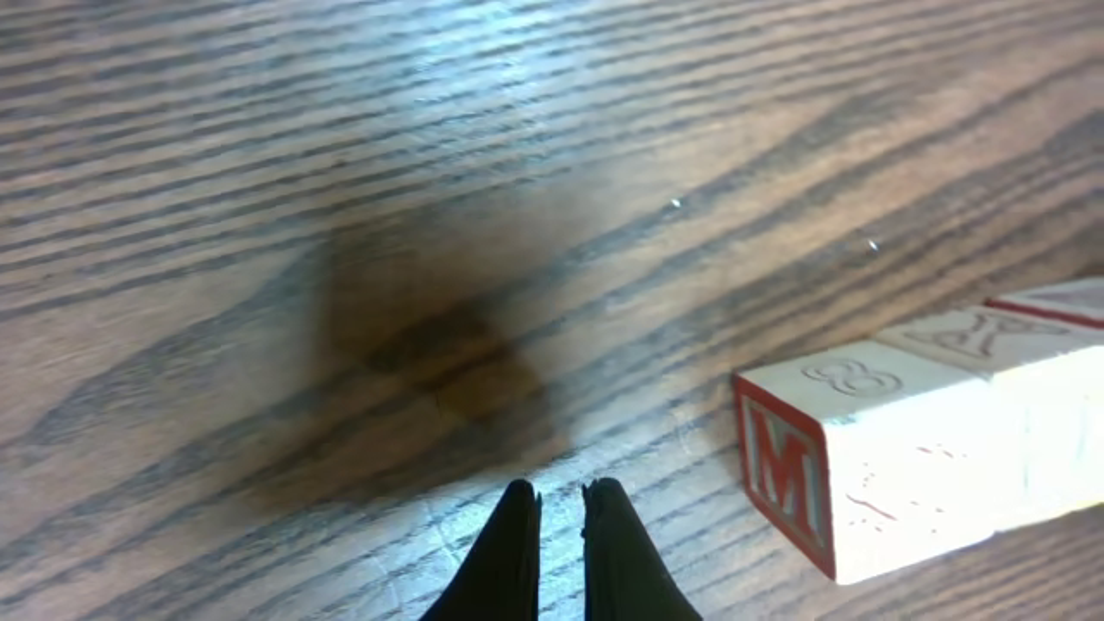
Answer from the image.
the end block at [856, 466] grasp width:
4.5 centimetres
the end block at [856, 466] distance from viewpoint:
8.8 centimetres
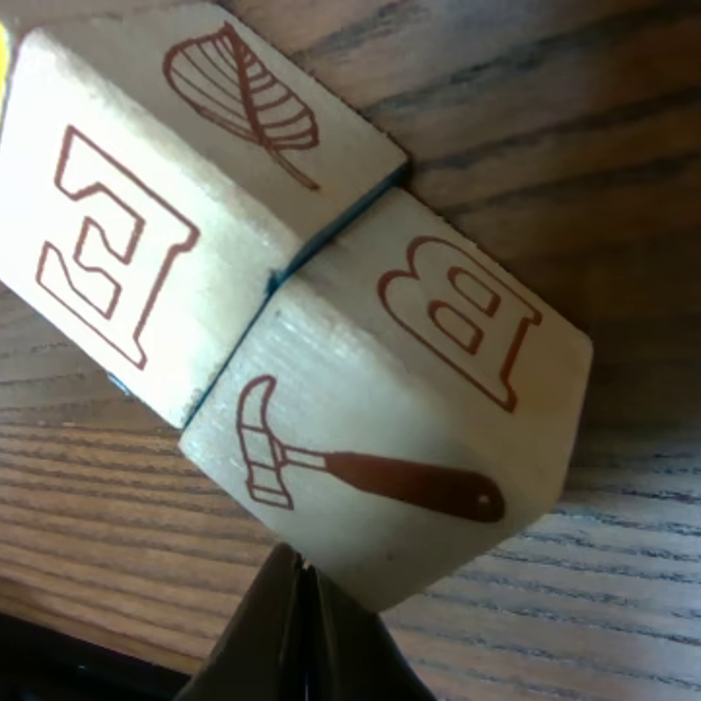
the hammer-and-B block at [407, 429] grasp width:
3.1 centimetres
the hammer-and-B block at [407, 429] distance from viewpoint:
5.7 centimetres
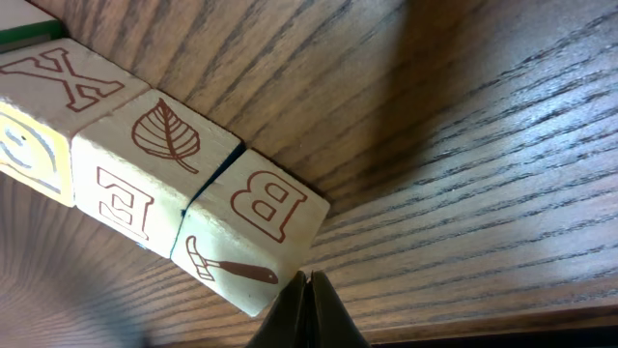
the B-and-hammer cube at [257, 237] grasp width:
3.2 centimetres
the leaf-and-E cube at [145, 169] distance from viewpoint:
7.9 centimetres
